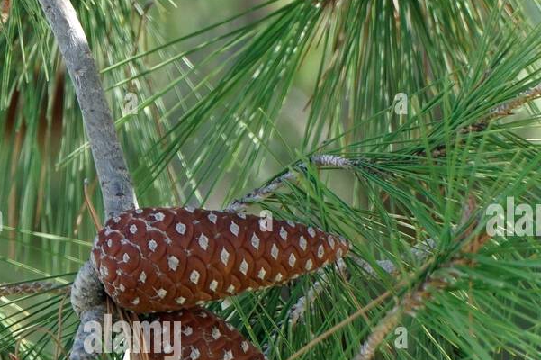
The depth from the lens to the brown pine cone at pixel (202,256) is sixty-three centimetres.
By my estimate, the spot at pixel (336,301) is seventy-five centimetres from the camera.
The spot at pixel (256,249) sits sixty-four centimetres from the camera.
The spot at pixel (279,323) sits seventy-eight centimetres from the camera.
